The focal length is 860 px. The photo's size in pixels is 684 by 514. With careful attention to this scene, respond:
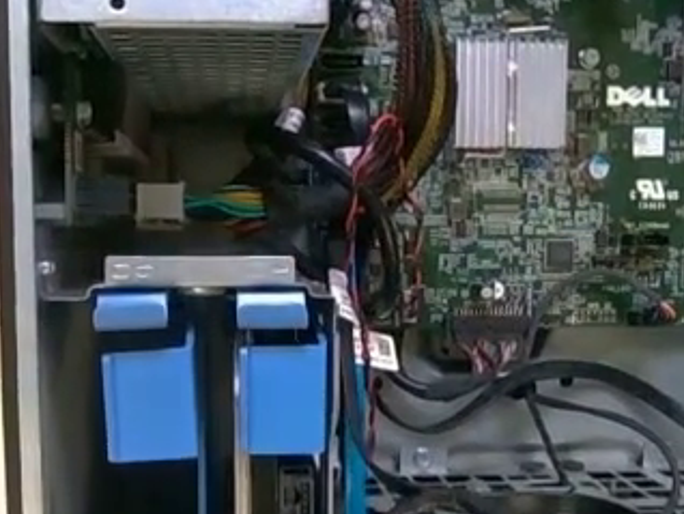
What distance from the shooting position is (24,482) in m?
0.182

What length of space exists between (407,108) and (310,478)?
125 mm

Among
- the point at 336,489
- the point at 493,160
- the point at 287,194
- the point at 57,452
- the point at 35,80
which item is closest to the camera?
the point at 35,80

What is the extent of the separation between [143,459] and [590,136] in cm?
23.1

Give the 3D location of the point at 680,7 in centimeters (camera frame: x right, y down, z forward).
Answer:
(13.4, -9.9, 35.5)

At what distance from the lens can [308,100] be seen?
12.96 inches

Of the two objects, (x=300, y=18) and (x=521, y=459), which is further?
(x=521, y=459)

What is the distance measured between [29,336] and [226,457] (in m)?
0.066

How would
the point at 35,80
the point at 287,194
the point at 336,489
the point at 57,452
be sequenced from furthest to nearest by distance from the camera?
the point at 287,194, the point at 336,489, the point at 57,452, the point at 35,80

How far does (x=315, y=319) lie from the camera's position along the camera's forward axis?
0.670 feet

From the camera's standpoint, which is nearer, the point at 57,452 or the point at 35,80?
the point at 35,80

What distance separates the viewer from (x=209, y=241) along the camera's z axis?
264 mm

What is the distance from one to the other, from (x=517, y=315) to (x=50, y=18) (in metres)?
0.224

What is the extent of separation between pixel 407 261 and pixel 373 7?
0.098 meters

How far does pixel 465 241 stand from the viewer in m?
0.345

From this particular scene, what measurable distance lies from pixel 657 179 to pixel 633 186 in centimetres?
1.0

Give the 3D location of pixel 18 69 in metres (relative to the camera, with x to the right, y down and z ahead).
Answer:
(-0.067, -0.039, 0.175)

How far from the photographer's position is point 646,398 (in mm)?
366

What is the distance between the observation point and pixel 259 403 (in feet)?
0.650

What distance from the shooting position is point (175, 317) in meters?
0.202

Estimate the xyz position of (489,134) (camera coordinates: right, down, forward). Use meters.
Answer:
(0.056, -0.047, 0.339)

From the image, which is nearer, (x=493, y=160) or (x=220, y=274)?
(x=220, y=274)

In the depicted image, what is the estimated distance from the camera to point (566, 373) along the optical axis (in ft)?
1.167
